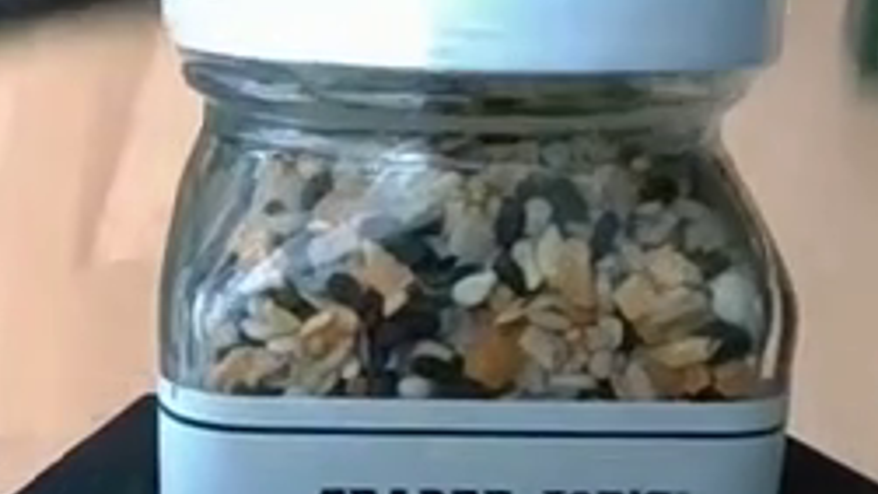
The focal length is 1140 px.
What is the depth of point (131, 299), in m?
0.489
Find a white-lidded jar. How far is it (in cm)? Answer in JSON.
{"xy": [480, 327], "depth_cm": 7.1}
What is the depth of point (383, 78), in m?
0.069
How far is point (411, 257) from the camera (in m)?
0.071
